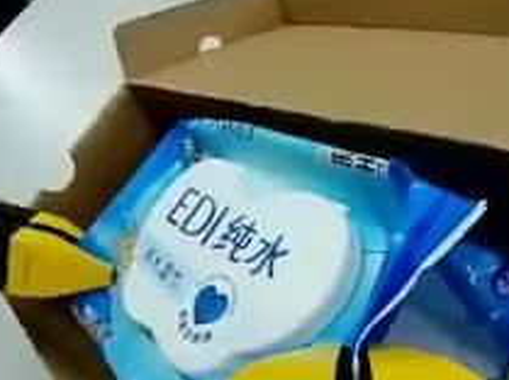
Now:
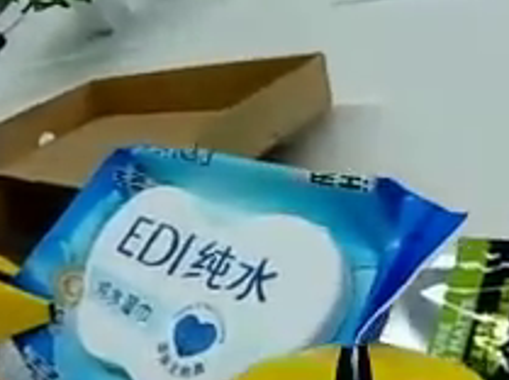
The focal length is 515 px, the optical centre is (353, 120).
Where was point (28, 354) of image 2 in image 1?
moved
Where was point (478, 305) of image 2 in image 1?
out of view
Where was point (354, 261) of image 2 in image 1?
moved
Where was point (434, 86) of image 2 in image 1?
out of view
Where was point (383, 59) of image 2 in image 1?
out of view
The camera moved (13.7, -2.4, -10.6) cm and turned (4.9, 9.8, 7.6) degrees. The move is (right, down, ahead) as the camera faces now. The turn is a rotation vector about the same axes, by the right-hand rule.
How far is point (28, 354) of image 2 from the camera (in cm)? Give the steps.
Match in image 1: it moved, so can't triangulate
Depth ~ 15.9 cm
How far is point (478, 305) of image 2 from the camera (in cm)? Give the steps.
Match in image 1: out of view, so can't triangulate
Depth ~ 24.1 cm
